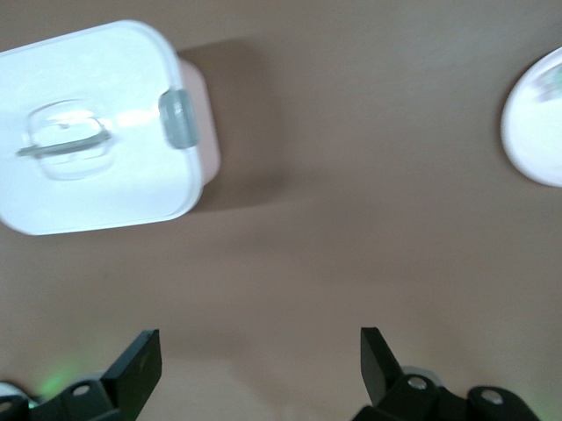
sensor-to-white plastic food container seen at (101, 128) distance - 42.0 centimetres
